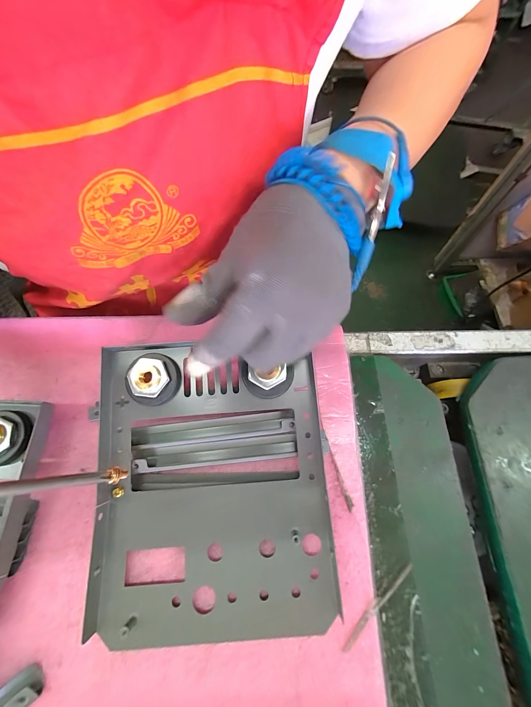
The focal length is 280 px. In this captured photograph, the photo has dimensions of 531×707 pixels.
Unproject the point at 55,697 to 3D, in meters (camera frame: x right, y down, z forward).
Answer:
(-0.125, 0.206, 0.168)

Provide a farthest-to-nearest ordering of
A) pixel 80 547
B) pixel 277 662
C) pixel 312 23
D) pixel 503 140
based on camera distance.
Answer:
pixel 503 140
pixel 80 547
pixel 277 662
pixel 312 23

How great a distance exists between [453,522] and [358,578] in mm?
79

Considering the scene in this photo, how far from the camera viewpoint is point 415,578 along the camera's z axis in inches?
7.54

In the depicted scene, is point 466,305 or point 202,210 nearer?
point 202,210

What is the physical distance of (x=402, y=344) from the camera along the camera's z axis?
258 mm

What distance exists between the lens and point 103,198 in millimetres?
158

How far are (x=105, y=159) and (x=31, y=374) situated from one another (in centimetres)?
19.1

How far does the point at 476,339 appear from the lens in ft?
0.846

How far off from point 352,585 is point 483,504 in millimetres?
118

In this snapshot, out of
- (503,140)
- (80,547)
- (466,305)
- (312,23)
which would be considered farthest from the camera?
(503,140)

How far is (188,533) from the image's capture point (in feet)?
0.631

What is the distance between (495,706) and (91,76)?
0.400 m

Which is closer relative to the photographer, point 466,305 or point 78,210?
point 78,210

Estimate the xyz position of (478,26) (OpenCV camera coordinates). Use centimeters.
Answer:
(15.7, -24.2, 20.8)

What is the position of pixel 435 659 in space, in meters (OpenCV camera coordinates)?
(0.107, 0.192, 0.176)

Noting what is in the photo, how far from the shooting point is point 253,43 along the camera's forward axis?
5.55 inches

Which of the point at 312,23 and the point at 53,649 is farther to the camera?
the point at 53,649

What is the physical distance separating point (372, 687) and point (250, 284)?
245 millimetres

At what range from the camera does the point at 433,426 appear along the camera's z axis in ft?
0.742

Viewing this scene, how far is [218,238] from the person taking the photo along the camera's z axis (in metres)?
0.197

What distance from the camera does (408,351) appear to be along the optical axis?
25.5cm

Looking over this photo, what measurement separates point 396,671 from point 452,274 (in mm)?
1269
